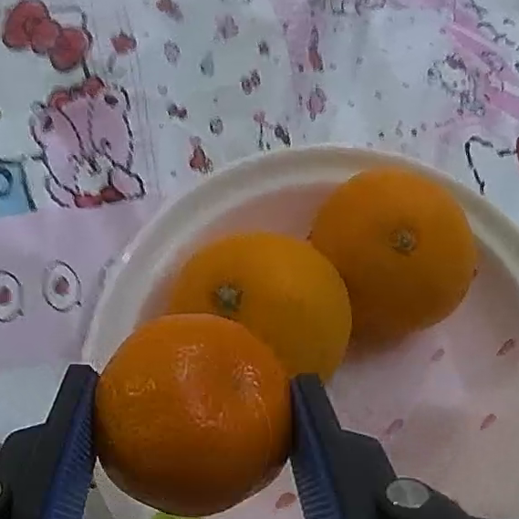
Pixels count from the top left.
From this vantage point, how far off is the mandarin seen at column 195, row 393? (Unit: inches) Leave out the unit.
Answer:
3.9
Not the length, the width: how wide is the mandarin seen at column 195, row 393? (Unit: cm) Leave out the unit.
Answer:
3.8
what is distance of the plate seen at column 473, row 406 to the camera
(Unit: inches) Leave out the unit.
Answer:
8.0
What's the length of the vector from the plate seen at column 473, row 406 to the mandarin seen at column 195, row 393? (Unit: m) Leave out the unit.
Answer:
0.160
